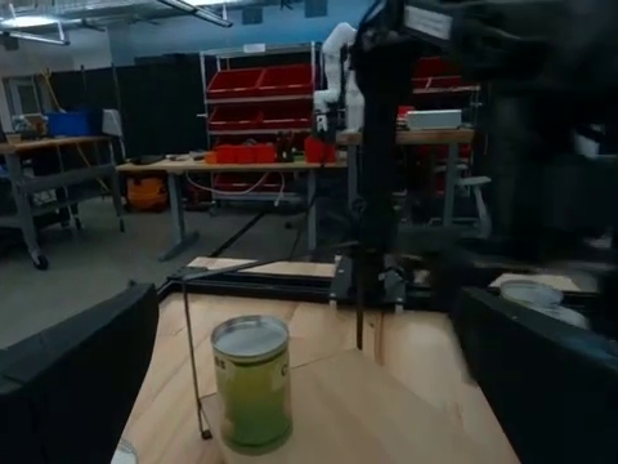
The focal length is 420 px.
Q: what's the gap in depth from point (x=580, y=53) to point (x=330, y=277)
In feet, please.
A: About 1.8 feet.
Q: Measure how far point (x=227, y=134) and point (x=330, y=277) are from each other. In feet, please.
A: That's roughly 13.7 feet.
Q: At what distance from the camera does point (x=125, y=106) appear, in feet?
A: About 15.0 feet.
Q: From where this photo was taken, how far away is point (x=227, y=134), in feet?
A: 15.4 feet or so.
